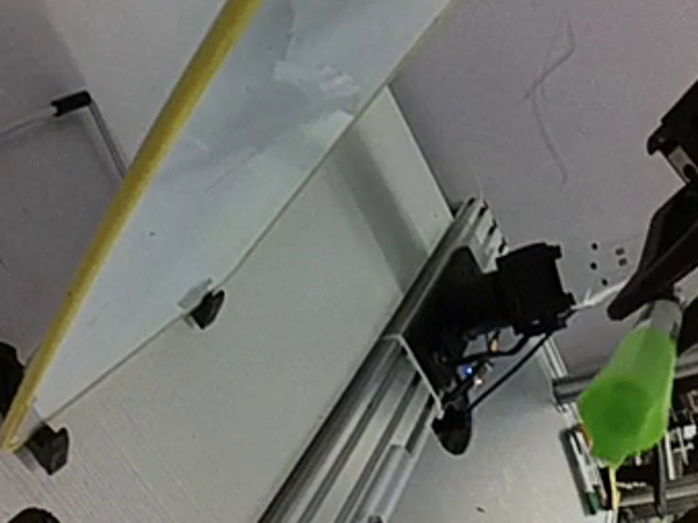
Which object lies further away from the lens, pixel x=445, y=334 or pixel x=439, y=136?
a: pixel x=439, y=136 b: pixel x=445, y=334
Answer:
a
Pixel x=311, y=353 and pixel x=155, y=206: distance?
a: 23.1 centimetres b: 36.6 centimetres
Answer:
b
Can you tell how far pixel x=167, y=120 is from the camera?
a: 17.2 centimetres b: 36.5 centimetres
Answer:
a
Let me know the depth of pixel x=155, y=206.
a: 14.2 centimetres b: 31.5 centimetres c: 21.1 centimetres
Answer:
c
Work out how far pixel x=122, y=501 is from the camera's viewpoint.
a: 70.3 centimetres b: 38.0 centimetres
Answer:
b
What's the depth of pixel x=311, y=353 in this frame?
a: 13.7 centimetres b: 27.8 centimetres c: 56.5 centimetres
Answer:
c
